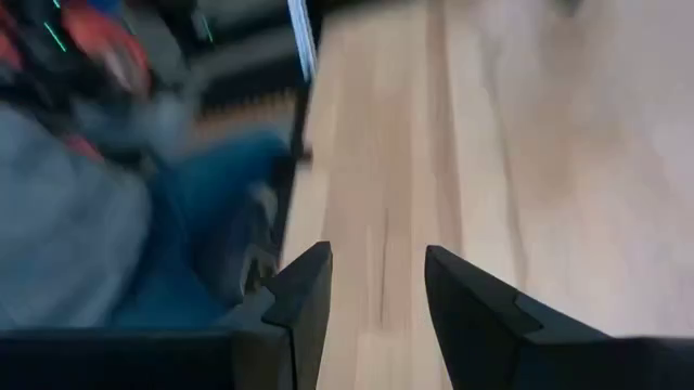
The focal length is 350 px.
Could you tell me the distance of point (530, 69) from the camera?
0.37 m

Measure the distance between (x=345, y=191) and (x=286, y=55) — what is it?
307 mm

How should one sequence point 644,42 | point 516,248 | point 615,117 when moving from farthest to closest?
point 644,42
point 615,117
point 516,248

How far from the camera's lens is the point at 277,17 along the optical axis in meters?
0.59

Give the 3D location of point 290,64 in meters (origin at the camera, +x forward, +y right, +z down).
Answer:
(0.561, -0.093, -0.210)

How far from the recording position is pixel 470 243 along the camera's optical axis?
0.31 meters

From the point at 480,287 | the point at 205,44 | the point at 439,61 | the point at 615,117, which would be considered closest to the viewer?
the point at 480,287

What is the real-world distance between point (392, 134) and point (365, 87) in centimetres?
9.4

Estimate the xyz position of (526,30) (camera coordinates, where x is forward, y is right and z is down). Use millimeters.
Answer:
(402, 204, -190)

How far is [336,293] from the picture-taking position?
0.33 m

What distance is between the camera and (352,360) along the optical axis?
29.5 centimetres

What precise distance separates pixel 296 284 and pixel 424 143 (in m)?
0.32

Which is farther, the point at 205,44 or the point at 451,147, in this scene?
the point at 205,44

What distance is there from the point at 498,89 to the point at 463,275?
349mm

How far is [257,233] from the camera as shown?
0.36 m

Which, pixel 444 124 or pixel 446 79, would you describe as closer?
pixel 444 124

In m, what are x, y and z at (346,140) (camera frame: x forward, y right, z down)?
(0.422, -0.002, -0.067)

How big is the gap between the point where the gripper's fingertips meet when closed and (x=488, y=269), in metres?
0.21

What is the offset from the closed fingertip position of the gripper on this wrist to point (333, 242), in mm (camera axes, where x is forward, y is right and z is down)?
(249, -26, 28)

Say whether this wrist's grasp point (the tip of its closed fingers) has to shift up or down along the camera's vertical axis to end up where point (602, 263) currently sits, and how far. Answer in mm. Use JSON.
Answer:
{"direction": "down", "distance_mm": 32}

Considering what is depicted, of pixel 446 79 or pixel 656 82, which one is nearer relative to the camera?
pixel 656 82

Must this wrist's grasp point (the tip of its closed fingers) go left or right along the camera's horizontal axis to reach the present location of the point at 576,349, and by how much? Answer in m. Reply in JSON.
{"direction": "right", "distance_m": 0.020}

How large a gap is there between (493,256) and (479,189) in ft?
0.22

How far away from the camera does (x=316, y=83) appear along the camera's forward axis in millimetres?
498

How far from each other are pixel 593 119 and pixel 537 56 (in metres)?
0.10

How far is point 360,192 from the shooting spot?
37.7cm

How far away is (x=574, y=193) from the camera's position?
0.967 feet
